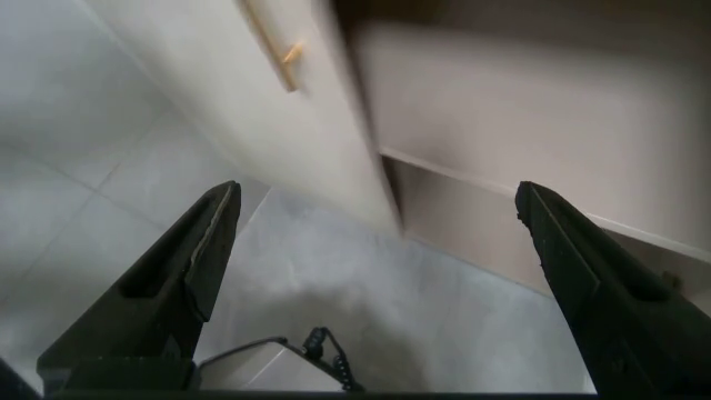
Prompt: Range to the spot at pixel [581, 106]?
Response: It's about 43.6 centimetres away.

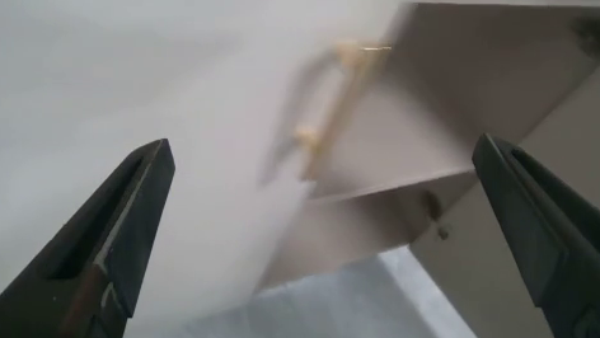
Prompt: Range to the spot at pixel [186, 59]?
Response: It's about 23.7 centimetres away.

